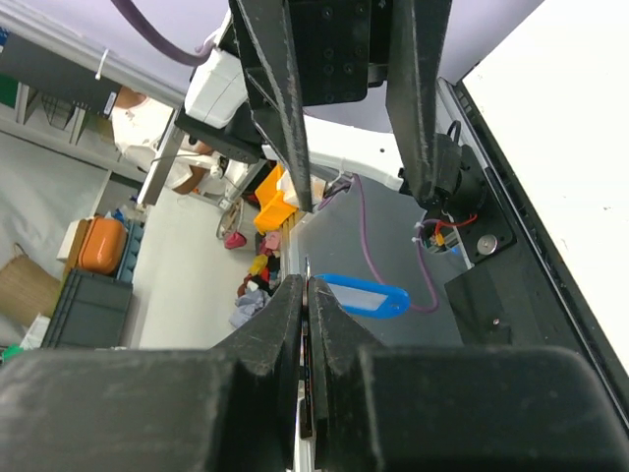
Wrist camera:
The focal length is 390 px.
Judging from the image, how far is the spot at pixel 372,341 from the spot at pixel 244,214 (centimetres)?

~259 cm

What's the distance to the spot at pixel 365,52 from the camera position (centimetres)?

~18 cm

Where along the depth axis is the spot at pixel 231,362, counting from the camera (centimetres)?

~4 cm

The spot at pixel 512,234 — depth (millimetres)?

~503 mm

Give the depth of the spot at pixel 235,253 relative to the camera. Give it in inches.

~109 in

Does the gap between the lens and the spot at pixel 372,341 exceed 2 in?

yep

